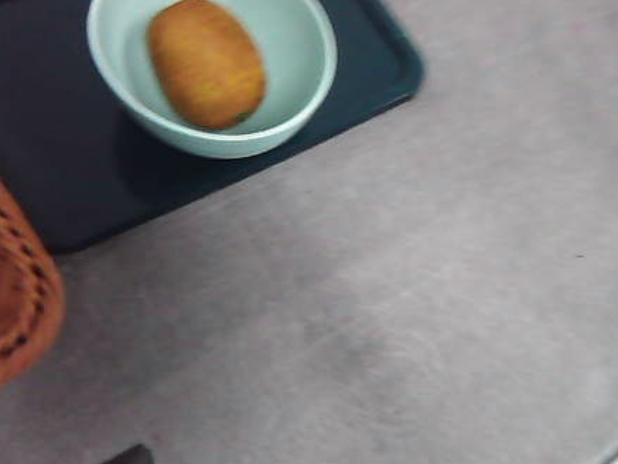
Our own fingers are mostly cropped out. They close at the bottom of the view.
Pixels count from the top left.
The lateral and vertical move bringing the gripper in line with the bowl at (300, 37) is 0.054 metres to the left and 0.085 metres up.
